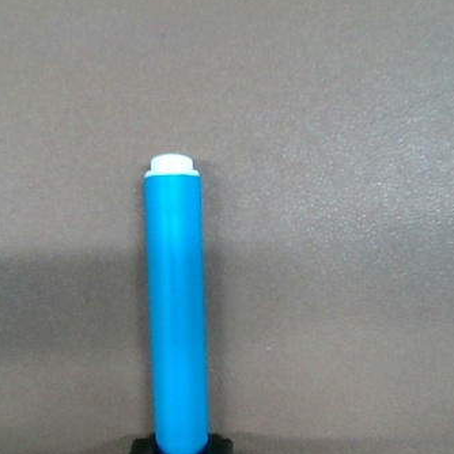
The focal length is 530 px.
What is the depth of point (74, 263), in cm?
15.5
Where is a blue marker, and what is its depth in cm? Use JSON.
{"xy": [173, 182], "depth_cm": 13.6}
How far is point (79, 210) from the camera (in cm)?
15.4
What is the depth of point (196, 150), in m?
0.153
